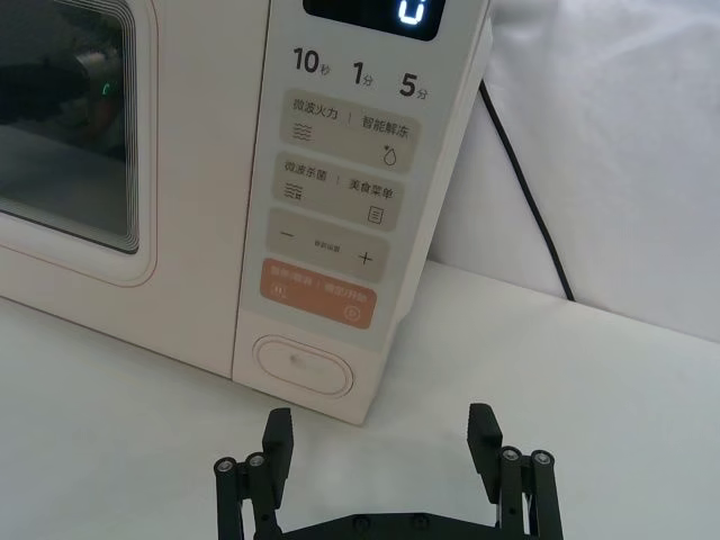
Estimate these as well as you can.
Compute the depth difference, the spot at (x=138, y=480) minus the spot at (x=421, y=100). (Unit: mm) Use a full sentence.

Along the viewing axis, the spot at (x=138, y=480) lies beyond the spot at (x=421, y=100) by 34 millimeters.

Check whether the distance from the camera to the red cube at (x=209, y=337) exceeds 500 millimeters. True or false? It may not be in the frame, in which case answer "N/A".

N/A

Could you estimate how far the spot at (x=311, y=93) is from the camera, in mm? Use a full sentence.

The distance from the camera to the spot at (x=311, y=93) is 181 millimeters.

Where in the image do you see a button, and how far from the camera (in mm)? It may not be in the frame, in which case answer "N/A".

(x=302, y=367), 241 millimeters

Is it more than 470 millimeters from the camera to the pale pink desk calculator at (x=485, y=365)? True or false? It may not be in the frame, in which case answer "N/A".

N/A

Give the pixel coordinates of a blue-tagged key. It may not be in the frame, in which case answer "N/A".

N/A

